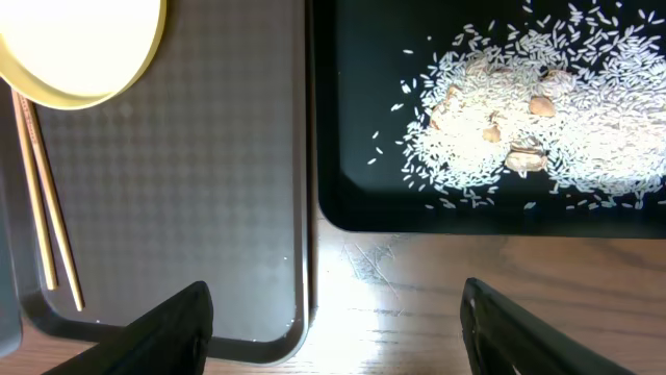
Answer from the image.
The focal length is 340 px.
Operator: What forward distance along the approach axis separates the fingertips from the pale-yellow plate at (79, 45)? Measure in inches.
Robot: 9.6 inches.
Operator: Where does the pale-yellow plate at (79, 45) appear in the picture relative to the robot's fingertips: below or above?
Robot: Above.
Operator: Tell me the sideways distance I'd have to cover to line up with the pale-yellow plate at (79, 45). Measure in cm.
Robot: Left: 22.0 centimeters.
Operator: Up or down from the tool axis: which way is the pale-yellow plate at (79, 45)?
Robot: Up.
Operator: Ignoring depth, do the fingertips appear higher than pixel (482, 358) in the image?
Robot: Yes.
